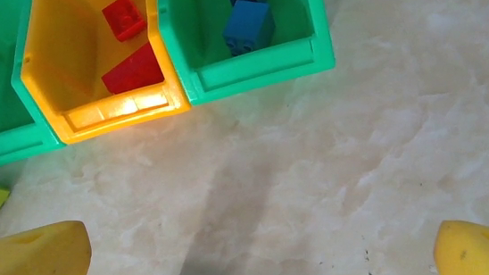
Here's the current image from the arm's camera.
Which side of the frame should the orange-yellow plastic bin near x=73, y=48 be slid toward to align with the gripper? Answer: right
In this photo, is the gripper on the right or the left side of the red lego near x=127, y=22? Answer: right
